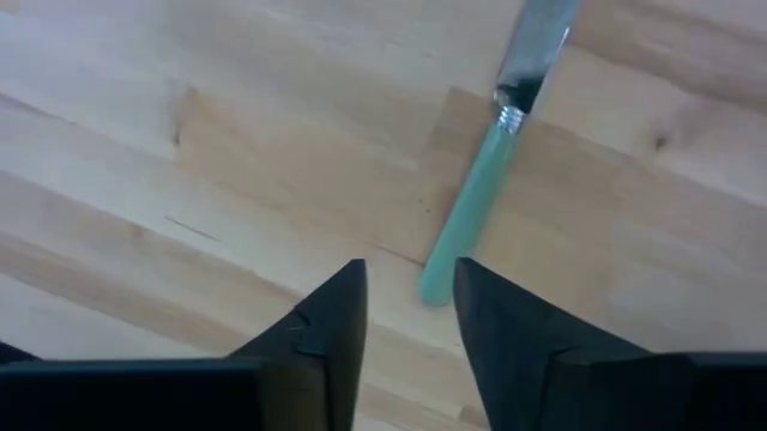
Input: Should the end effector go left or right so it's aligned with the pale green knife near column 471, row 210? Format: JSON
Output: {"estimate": "right"}
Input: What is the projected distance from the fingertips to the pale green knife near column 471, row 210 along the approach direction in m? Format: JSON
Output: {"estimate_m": 0.078}
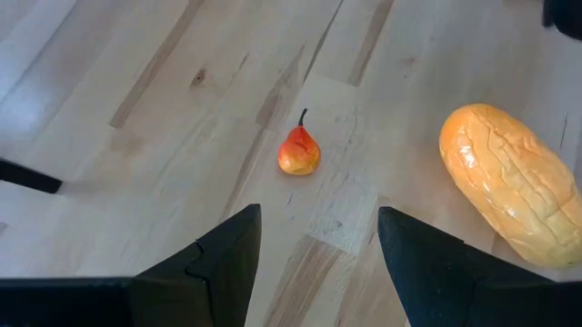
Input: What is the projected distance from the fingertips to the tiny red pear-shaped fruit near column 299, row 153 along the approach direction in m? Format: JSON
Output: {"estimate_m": 0.097}
